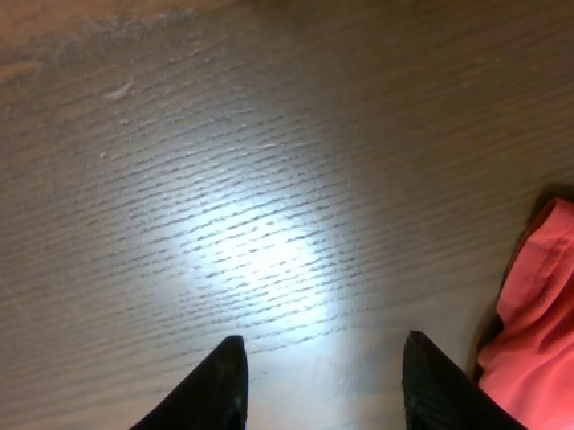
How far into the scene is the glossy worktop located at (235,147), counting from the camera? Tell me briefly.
About 18.2 cm.

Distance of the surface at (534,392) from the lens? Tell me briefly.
Depth: 23.5 cm.

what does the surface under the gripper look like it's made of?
dark brown wood

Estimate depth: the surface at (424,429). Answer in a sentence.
The depth is 7.8 cm.

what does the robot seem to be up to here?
it may be about to handle the cloth, but it isn't holding anything visible yet.

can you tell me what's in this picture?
a dark wooden surface with a bright patch of reflected light, a crumpled pinkish-red cloth at the right edge, and two black gripper fingers at the bottom.

